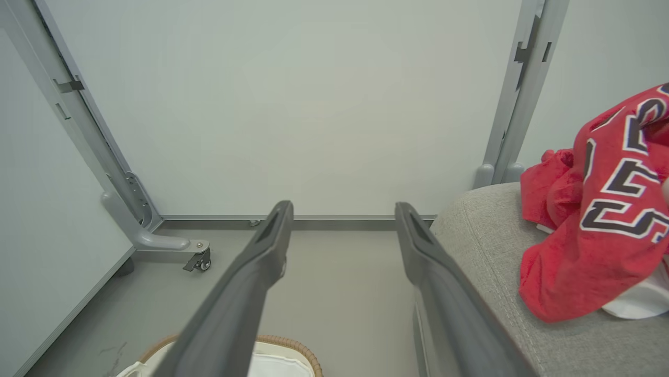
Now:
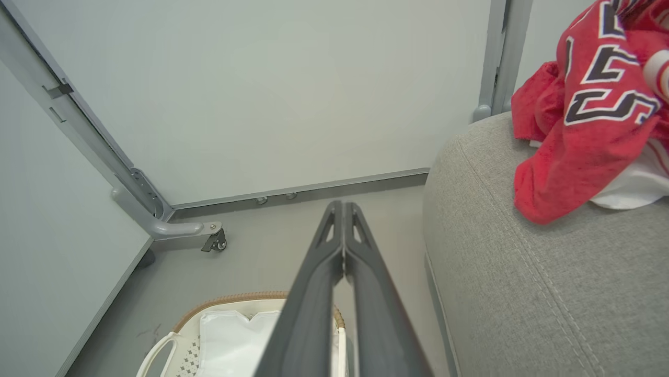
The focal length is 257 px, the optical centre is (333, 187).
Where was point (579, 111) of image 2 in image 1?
[596, 219]
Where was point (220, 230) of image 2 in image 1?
[207, 250]
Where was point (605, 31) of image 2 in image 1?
[629, 144]
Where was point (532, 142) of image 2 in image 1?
[539, 226]
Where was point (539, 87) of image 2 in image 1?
[552, 175]
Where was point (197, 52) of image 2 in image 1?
[216, 72]
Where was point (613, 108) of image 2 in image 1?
[632, 224]
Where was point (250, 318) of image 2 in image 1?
hidden
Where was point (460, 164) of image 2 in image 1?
[464, 232]
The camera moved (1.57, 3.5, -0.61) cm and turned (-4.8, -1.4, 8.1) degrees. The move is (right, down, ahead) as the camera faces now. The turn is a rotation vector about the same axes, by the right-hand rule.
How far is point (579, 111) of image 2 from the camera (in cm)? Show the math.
Match in image 1: (596, 219)
Lens distortion: too large to triangulate
Depth ~ 17.1 cm
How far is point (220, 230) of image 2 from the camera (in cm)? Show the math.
Match in image 1: (207, 250)
Lens distortion: small
With the camera's turn undone = (207, 250) rotated by (4.8, 1.4, -8.1) degrees = (225, 243)
Parallax in y = 243 - 230 = 13 px
Pixels from centre = 243 - 187 = 56 px
Depth = (focal length * move down - pixels from centre * move ahead) / parallax = (257 * 3.5 - 56 * (-0.61)) / 13 = (899.5 - (-34.16)) / 13 = 933.66 / 13 = 71.8 cm
